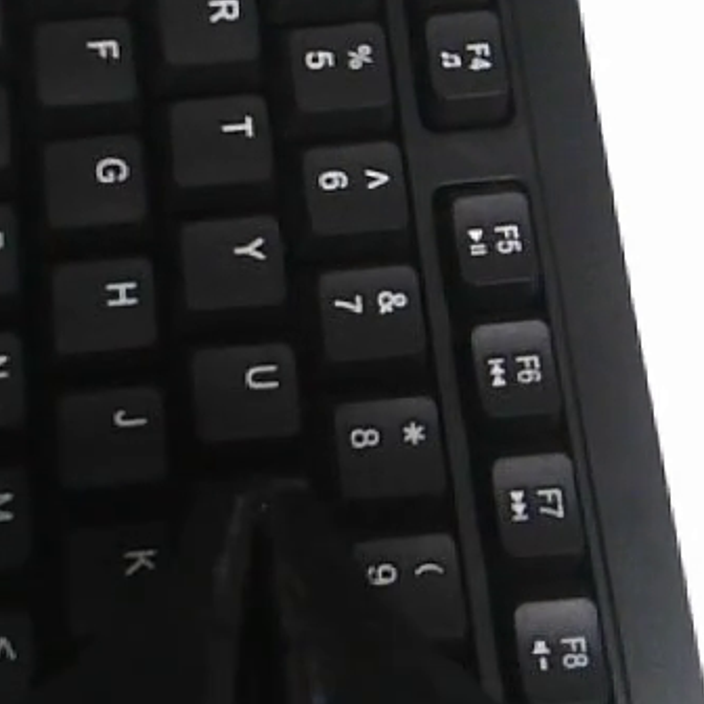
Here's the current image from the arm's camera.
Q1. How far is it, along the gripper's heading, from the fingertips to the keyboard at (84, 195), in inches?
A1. approximately 1.9 inches

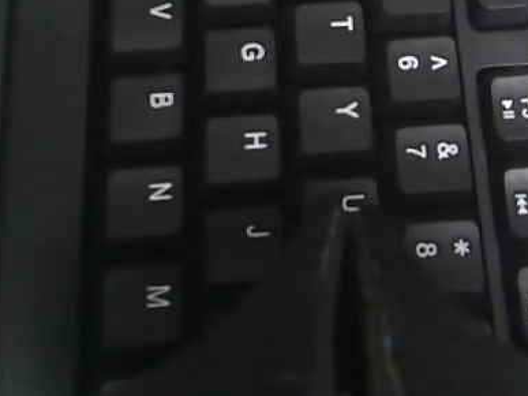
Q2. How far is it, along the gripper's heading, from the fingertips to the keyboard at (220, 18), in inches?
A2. approximately 1.6 inches

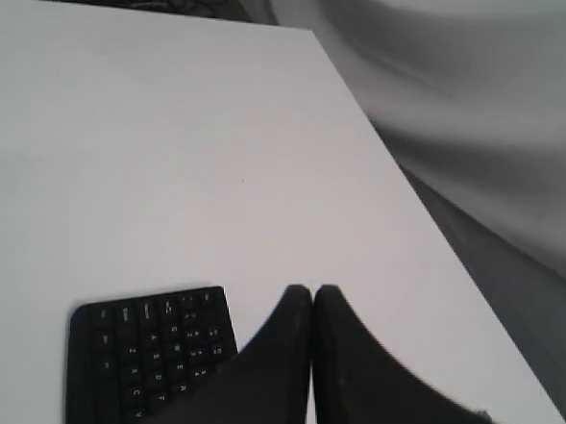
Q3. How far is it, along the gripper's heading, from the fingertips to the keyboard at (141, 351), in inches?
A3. approximately 10.4 inches

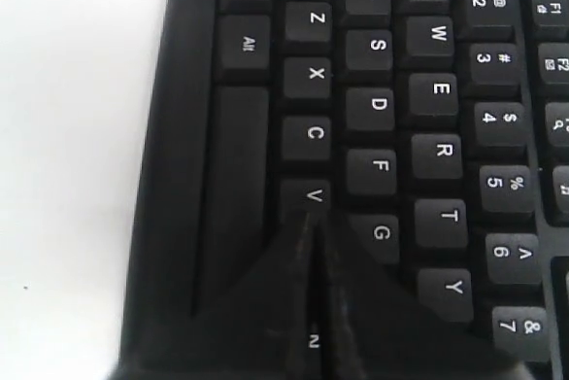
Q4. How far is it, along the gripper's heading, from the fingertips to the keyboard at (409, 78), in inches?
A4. approximately 1.7 inches

